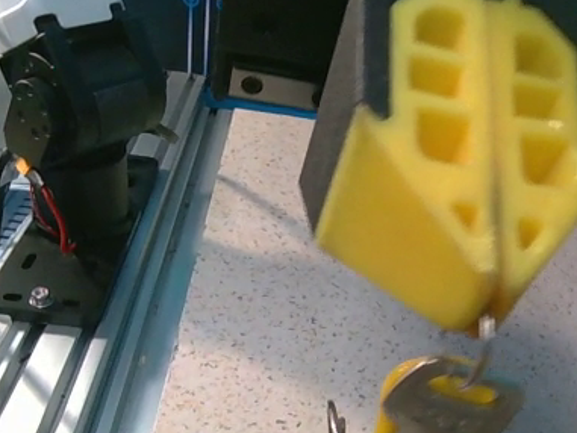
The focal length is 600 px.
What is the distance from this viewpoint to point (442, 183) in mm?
98

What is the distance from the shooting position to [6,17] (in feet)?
1.122

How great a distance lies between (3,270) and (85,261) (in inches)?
1.95

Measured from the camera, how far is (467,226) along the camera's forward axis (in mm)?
99

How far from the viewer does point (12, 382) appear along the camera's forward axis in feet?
1.093

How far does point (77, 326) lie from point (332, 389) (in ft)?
0.530

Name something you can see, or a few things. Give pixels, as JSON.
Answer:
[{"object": "key", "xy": [453, 409]}]

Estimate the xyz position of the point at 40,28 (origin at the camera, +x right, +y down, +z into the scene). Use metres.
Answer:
(-0.134, -0.102, 0.339)

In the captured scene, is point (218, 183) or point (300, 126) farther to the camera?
point (300, 126)

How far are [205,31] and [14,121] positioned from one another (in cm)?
35.8

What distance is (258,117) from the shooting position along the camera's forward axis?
646 mm

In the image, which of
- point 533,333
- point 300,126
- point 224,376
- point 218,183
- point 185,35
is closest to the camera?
point 224,376

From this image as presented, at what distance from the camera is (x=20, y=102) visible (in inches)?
14.00

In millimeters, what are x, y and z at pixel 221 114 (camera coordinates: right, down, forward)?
(-72, -111, 668)

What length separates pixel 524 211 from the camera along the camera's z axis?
0.100 metres

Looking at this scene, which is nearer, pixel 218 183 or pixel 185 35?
pixel 218 183

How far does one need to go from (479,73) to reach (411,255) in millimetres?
36

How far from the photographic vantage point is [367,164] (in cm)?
10.2
